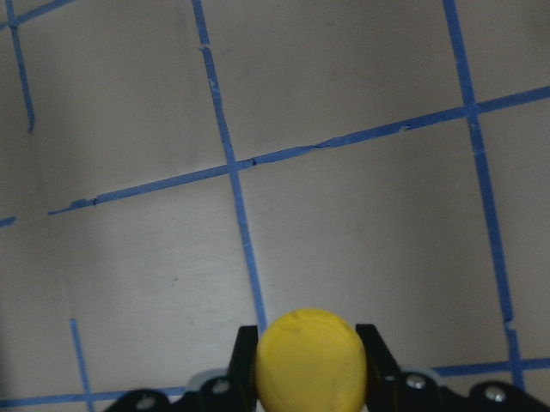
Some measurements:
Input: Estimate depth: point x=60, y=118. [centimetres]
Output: 48.3 cm.
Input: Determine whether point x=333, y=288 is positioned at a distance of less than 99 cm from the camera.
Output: Yes.
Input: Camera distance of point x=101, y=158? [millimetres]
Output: 472 mm.
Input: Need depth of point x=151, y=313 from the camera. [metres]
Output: 0.470 m.
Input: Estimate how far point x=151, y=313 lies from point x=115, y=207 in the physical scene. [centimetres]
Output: 13.3 cm.
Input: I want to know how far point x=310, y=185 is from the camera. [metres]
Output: 0.409 m.
